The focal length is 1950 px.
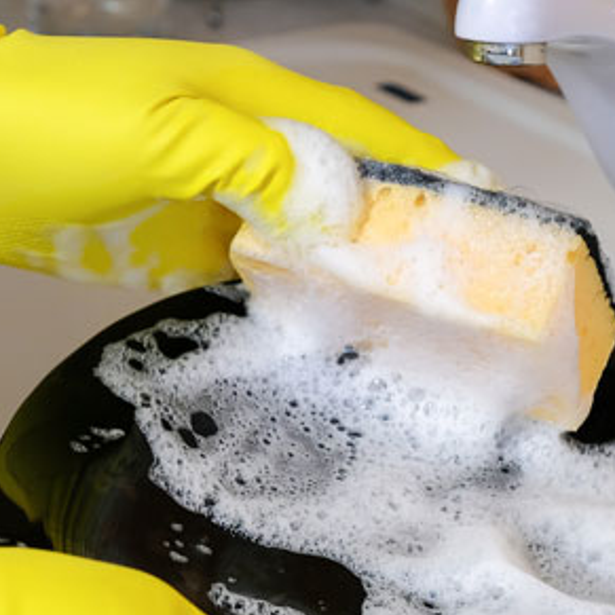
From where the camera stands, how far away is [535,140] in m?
1.18

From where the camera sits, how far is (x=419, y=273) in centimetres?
77

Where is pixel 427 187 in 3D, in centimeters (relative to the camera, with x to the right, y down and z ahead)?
(5, -5, 77)

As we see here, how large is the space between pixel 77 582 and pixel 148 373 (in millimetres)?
267

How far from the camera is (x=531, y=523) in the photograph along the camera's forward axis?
2.58ft

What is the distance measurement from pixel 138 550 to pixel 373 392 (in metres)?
0.14

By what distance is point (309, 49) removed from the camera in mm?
1320

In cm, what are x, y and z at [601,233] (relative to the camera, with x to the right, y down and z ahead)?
(16, -4, 106)

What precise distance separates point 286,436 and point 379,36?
562 mm

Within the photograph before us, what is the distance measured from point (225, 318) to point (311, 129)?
11 centimetres

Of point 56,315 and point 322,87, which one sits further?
point 56,315

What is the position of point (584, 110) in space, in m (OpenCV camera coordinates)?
(0.12, -0.09, 0.89)

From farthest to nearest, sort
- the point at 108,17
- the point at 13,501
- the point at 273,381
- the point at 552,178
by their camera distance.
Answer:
1. the point at 108,17
2. the point at 552,178
3. the point at 273,381
4. the point at 13,501

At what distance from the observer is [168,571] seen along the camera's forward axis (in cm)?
73

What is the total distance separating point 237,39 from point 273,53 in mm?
70

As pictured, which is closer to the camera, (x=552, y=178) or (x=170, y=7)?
(x=552, y=178)

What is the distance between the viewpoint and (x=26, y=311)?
3.84ft

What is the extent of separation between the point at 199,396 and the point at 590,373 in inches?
6.8

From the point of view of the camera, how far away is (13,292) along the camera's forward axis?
1.17 m

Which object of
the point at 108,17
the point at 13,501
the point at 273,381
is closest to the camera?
the point at 13,501

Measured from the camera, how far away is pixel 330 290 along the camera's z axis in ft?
2.62

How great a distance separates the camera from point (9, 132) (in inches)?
31.1

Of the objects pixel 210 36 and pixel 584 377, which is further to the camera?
pixel 210 36
